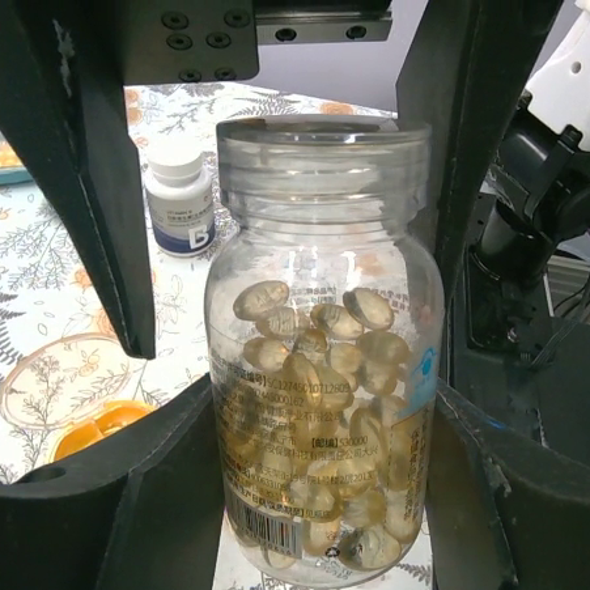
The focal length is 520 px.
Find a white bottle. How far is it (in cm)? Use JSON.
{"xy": [177, 179], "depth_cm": 37.1}
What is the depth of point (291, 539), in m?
0.107
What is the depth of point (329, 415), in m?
0.096
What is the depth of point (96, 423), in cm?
31.1
